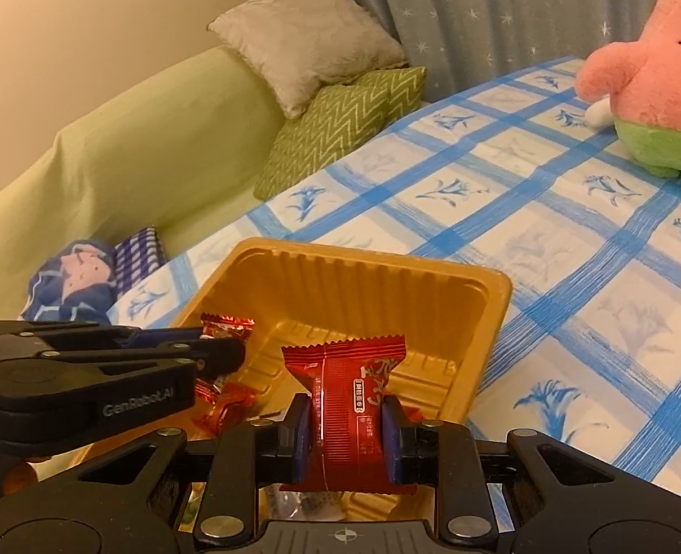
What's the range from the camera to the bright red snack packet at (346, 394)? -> 13.5 centimetres
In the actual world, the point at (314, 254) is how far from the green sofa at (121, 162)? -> 101.2 centimetres
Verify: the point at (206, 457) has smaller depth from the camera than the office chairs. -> I don't see any office chairs in this image.
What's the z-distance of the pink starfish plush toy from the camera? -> 25.4 centimetres
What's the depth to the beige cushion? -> 103.2 centimetres
